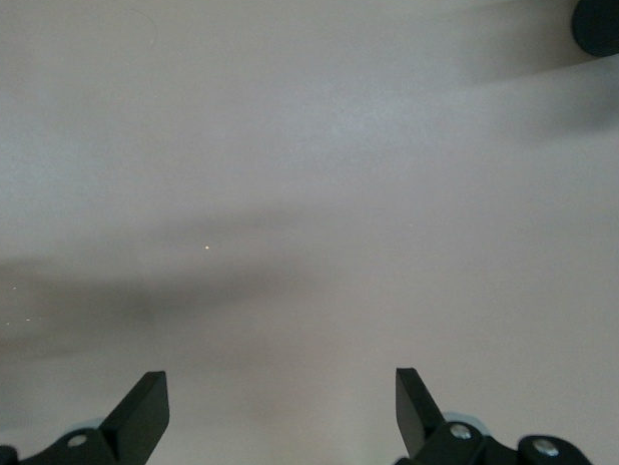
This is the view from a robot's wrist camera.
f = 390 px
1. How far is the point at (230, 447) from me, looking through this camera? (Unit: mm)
About 659 mm from the camera.
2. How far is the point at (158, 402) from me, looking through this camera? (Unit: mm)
About 139 mm from the camera.
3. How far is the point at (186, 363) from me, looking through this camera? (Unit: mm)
About 630 mm from the camera.
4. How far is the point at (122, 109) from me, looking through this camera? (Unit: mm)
About 555 mm from the camera.
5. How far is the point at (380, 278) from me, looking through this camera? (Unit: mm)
About 605 mm from the camera.
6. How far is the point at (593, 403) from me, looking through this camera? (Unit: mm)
About 649 mm from the camera.
